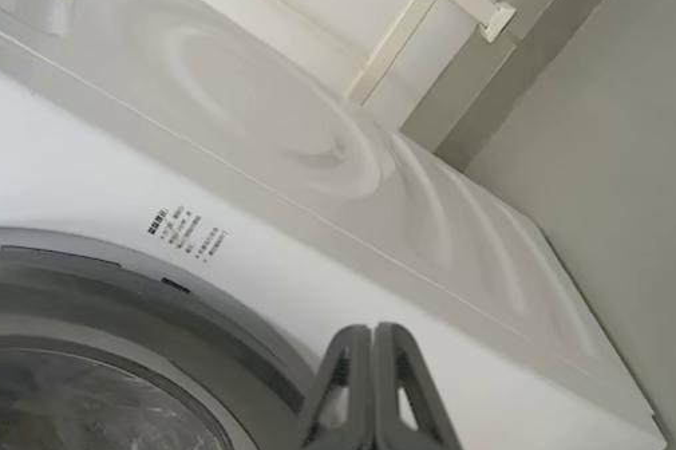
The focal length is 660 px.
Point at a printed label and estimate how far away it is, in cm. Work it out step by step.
Pixel: (182, 229)
Endpoints: (156, 214), (219, 249)
Size in pixels = sqrt((219 - 156)^2 + (249 - 214)^2) = 72 px
Actual size: about 4.7 cm
Distance from the camera = focal length * actual size / size in pixels = 660 * 4.7 / 72 = 43.1 cm
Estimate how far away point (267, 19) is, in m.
1.185
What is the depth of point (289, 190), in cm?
47.3
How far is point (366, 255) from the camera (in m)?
0.472
